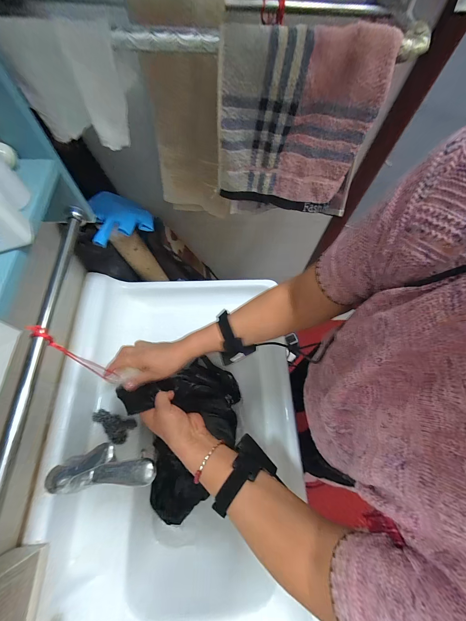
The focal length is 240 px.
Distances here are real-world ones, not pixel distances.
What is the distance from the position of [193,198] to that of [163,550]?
29.32 inches

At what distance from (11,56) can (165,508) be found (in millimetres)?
756

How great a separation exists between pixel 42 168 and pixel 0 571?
1.725ft

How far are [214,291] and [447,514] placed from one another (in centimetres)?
54.7

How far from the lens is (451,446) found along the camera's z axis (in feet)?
0.581

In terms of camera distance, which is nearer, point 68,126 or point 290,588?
point 290,588

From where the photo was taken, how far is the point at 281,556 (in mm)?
268

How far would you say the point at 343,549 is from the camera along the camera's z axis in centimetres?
23.4

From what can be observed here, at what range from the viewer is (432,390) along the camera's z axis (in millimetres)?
194

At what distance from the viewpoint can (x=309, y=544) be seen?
0.267m

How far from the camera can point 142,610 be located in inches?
16.42

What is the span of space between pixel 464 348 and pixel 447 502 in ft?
0.343

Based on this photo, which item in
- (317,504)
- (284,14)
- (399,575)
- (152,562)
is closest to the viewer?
(399,575)

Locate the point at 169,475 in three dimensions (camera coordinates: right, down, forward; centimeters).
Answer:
(-15.1, 39.2, 57.5)

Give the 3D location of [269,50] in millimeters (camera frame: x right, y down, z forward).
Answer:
(39, -280, 260)

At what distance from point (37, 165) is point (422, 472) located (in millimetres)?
519

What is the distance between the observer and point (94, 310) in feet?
1.840

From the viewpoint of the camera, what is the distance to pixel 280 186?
39.8cm

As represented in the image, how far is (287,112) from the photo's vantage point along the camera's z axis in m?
0.311

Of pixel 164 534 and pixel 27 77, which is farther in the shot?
pixel 164 534

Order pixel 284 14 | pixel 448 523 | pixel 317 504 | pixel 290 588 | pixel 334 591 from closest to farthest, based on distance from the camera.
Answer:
pixel 448 523, pixel 334 591, pixel 290 588, pixel 284 14, pixel 317 504

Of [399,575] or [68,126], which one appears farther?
[68,126]

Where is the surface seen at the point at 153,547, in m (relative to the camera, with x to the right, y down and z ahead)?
(-0.164, 0.488, 0.498)
